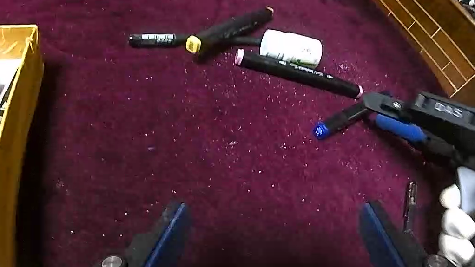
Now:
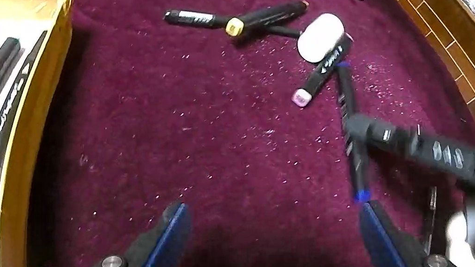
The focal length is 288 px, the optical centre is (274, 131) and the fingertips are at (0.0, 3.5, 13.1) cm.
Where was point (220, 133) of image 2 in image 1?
[184, 149]
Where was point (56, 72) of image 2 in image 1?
[30, 105]
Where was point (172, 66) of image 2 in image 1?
[137, 89]
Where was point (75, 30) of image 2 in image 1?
[46, 64]
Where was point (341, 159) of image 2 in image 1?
[310, 163]
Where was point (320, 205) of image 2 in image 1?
[287, 210]
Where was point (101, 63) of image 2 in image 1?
[71, 93]
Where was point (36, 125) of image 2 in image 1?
[16, 156]
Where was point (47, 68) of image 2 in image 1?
[21, 102]
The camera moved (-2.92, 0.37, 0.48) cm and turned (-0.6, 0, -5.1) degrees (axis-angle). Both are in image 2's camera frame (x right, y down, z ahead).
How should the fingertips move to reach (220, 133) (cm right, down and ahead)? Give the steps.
Same point in image 1: (184, 149)
Lens distortion: too large to triangulate
Depth by eye ≈ 19.7 cm
Right of the camera = (x - centre x) * depth / focal length = (220 - 274) * 19.7 / 288 = -3.7 cm
Down from the camera = (y - centre y) * depth / focal length = (133 - 131) * 19.7 / 288 = 0.1 cm
Offset = (right, down, depth) - fingertips = (-3.7, 0.1, 19.7) - (0.0, 3.5, 13.1) = (-3.7, -3.4, 6.6) cm
Between the fingers? no
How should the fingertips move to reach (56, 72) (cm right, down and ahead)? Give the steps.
Same point in image 1: (30, 105)
Lens distortion: too large to triangulate
Depth by eye ≈ 14.1 cm
Right of the camera ≈ -13.9 cm
Down from the camera ≈ -3.7 cm
Offset = (right, down, depth) - fingertips = (-13.9, -3.7, 14.1) - (0.0, 3.5, 13.1) = (-13.9, -7.2, 1.0) cm
Between the fingers? no
